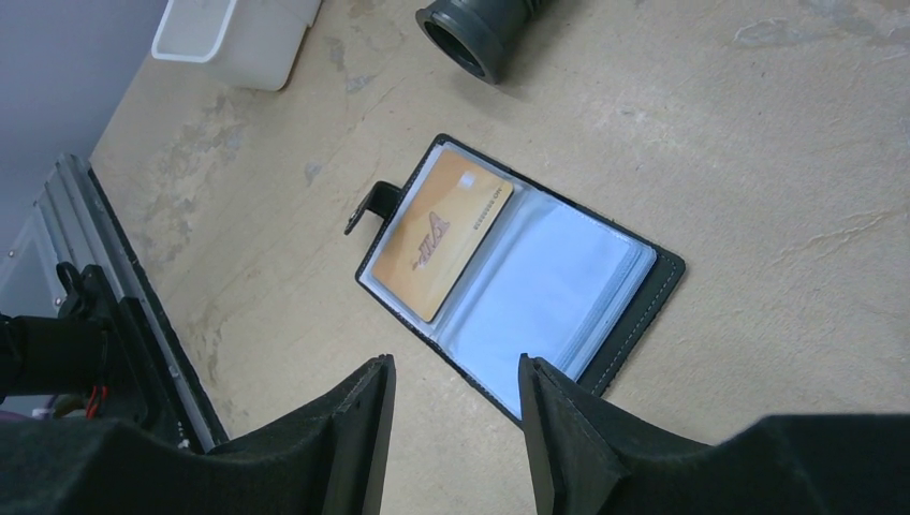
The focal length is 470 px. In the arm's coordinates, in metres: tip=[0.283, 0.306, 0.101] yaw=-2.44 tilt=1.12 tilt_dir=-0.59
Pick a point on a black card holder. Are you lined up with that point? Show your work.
Black card holder: pixel (649, 289)
Going straight down, the gripper lands at: (550, 355)
Gap right in the picture ≈ 0.048 m
Gap up in the picture ≈ 0.027 m
Picture right, in the arm's axes = (cos(yaw), sin(yaw)) = (cos(-2.44), sin(-2.44)) = (-0.764, -0.645)
Picture up, in the arm's axes = (-sin(yaw), cos(yaw)) = (0.645, -0.764)
Move = gap right × picture right + gap up × picture up = 0.048 × (-0.764, -0.645) + 0.027 × (0.645, -0.764) = (-0.019, -0.052) m
New position = tip + move = (0.283, 0.306) + (-0.019, -0.052) = (0.264, 0.254) m
Distance to move = √((-0.019)² + (-0.052)²) = 0.055 m
Lined up (within 0.02 m)? 0.055 ≥ 0.02, so no
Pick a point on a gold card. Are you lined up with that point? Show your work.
Gold card: pixel (463, 195)
Going straight down, the gripper lands at: (550, 355)
Gap right in the picture ≈ -0.043 m
Gap up in the picture ≈ 0.086 m
Picture right, in the arm's axes = (cos(yaw), sin(yaw)) = (cos(-2.44), sin(-2.44)) = (-0.764, -0.645)
Picture up, in the arm's axes = (-sin(yaw), cos(yaw)) = (0.645, -0.764)
Move = gap right × picture right + gap up × picture up = -0.043 × (-0.764, -0.645) + 0.086 × (0.645, -0.764) = (0.088, -0.038) m
New position = tip + move = (0.283, 0.306) + (0.088, -0.038) = (0.371, 0.268) m
Distance to move = √(0.088² + (-0.038)²) = 0.096 m
Lined up (within 0.02 m)? 0.096 ≥ 0.02, so no
